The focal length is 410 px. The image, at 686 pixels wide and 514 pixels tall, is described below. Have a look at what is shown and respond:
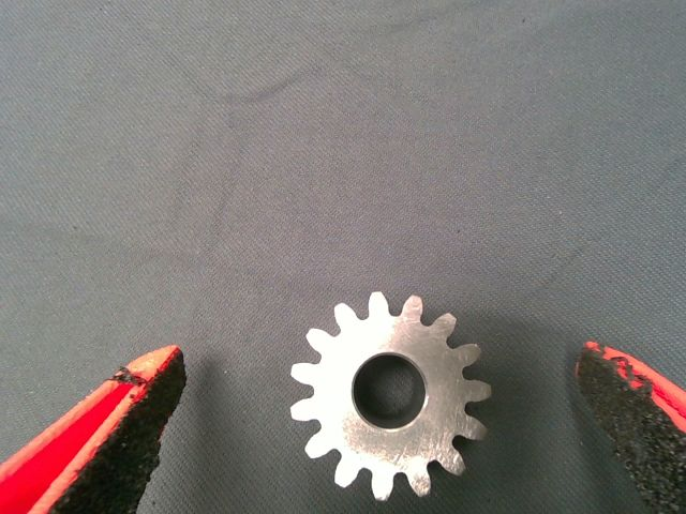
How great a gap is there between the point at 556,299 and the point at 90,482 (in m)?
0.111

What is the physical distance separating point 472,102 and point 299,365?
9.2 centimetres

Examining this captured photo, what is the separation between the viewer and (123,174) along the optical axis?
0.410ft

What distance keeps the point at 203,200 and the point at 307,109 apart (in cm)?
4.2

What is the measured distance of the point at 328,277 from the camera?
0.116 metres

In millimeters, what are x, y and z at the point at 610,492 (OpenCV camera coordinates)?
(65, 60, 102)

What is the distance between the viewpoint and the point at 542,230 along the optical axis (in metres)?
0.117

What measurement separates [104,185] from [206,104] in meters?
0.040

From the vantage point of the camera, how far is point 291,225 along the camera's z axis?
0.392 ft

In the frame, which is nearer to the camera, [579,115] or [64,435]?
[64,435]

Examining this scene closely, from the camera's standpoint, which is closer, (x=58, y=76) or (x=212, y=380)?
(x=212, y=380)

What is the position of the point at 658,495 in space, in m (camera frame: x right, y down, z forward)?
(0.053, 0.042, 0.070)

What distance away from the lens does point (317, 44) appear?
13.2 cm

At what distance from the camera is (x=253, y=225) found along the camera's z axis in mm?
120

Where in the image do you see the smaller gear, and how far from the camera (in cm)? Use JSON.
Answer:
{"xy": [389, 394], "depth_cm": 10.0}

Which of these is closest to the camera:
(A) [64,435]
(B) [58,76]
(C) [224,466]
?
(A) [64,435]

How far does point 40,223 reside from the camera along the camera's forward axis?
0.123 metres

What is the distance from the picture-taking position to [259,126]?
4.98 inches
